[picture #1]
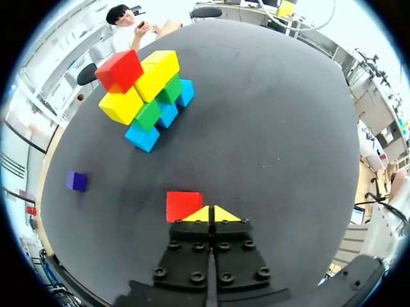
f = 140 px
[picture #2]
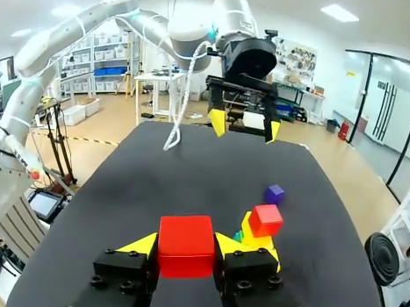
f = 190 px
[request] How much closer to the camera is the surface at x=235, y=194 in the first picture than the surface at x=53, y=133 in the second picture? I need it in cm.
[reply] 108.5 cm
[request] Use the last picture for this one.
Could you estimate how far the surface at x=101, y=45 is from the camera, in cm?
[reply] 351.9 cm
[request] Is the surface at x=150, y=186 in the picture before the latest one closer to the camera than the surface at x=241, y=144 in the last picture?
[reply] Yes
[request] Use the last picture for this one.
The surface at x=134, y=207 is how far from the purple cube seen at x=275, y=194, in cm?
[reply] 29.4 cm
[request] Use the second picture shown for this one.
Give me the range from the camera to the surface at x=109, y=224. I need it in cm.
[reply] 28.1 cm
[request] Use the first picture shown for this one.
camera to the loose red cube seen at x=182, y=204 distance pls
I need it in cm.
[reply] 11.8 cm
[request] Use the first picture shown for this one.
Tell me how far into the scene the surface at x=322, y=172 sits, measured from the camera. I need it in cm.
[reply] 14.6 cm
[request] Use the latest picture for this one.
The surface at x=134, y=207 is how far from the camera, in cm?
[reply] 33.0 cm
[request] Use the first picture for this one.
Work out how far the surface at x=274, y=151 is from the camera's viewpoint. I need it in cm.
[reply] 16.2 cm
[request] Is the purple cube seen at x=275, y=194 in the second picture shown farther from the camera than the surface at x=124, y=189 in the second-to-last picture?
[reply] Yes
